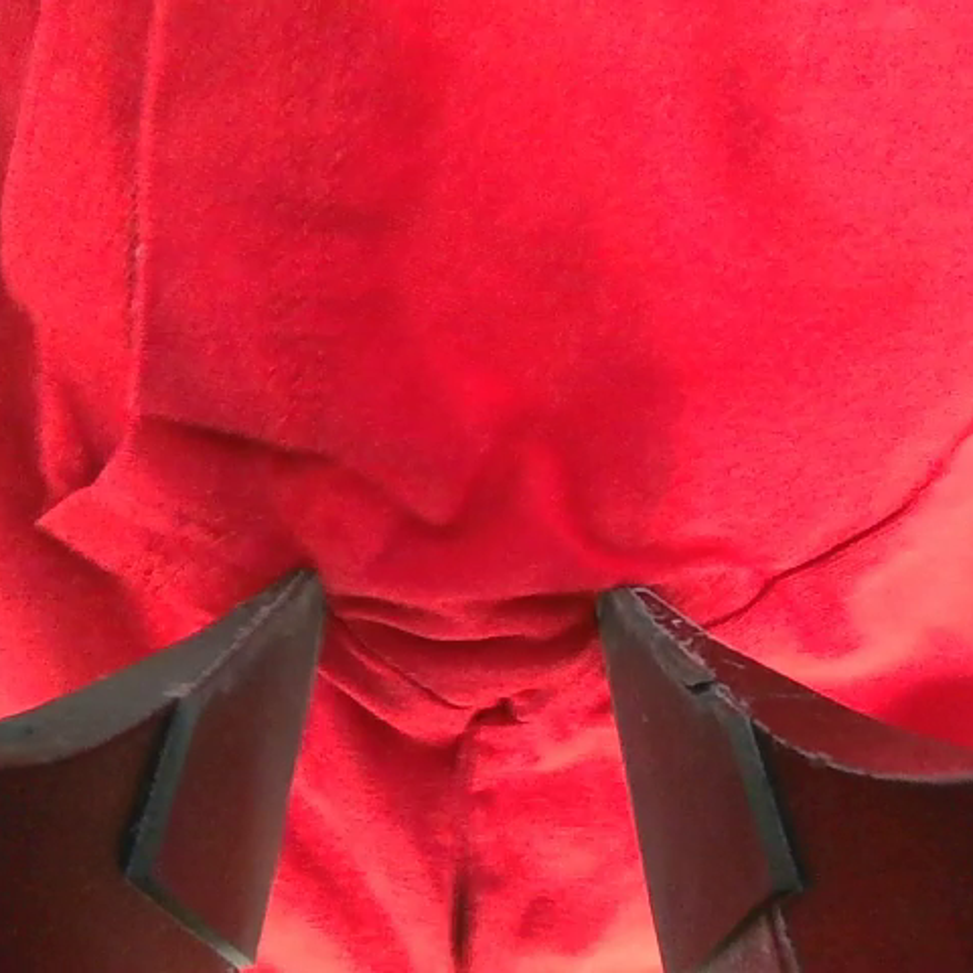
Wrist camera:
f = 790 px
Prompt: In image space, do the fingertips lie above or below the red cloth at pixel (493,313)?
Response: below

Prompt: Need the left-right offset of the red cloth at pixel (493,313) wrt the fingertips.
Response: right by 6 mm

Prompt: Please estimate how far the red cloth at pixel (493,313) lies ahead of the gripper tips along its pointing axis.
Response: 16 mm

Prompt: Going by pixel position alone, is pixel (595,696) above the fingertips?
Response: no

